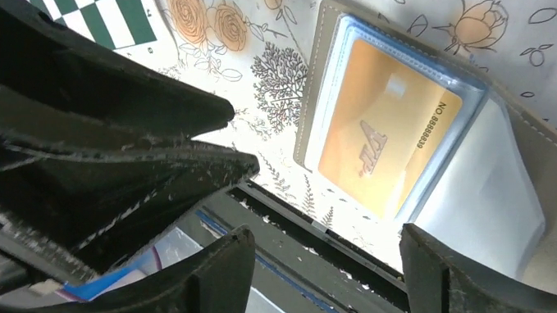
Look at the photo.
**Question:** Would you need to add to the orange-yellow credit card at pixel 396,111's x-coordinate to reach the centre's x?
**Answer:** No.

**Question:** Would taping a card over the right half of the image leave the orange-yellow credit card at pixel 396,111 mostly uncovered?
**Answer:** No.

